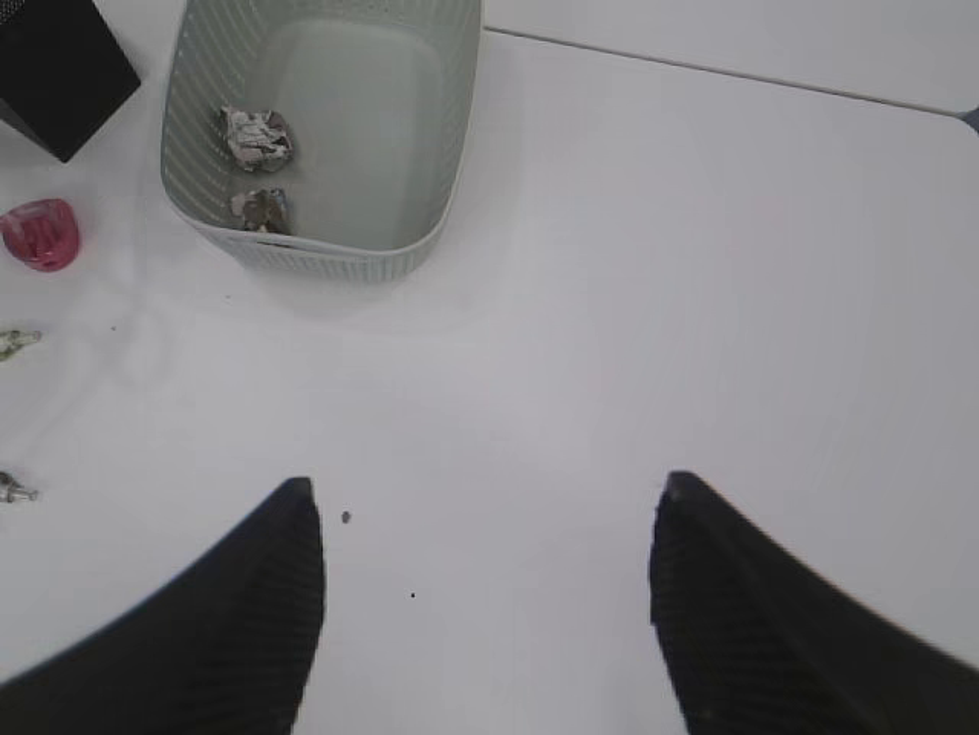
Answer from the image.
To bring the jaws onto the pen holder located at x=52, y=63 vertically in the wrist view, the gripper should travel 0.04 metres up.
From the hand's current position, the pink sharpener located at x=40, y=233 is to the left.
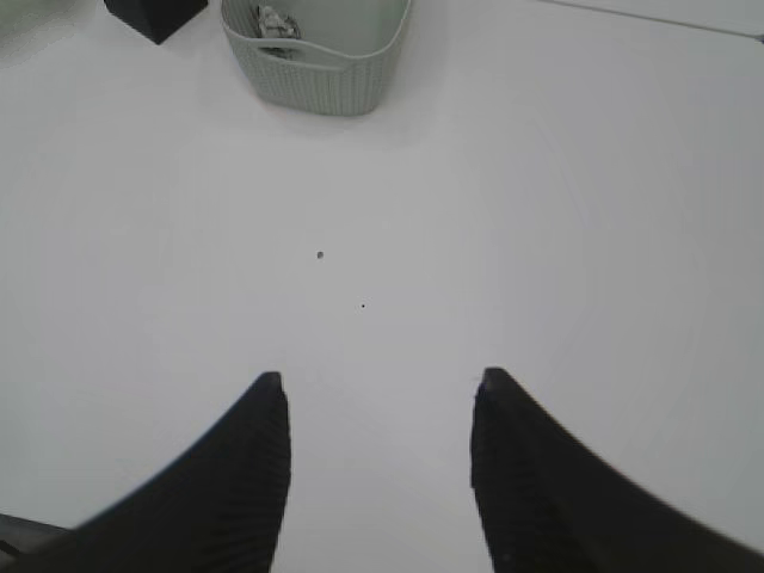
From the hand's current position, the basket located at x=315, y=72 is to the left.
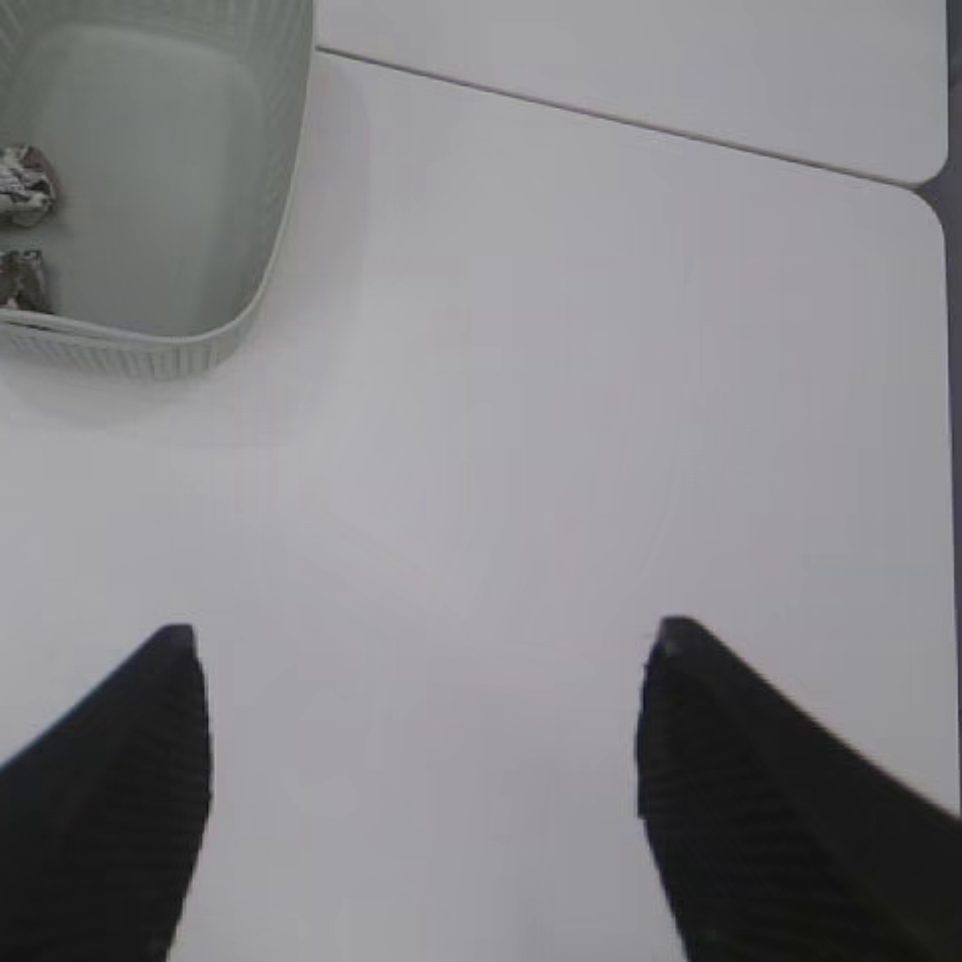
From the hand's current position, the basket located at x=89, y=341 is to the left.
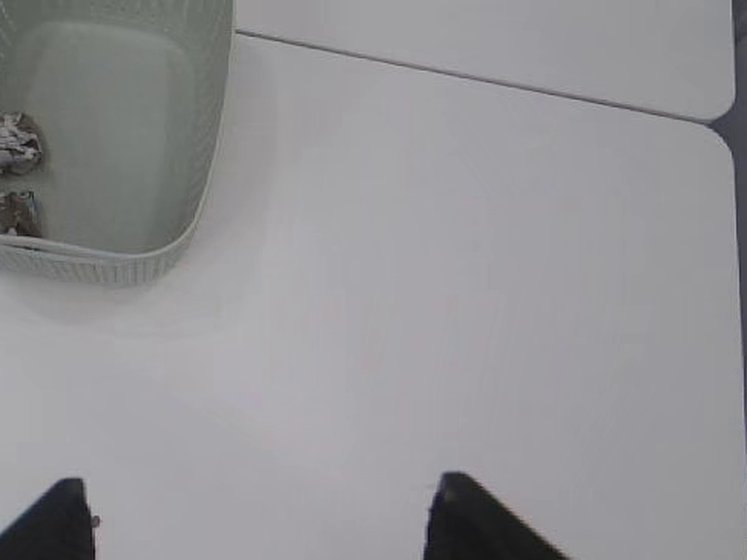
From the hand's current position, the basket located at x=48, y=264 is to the left.
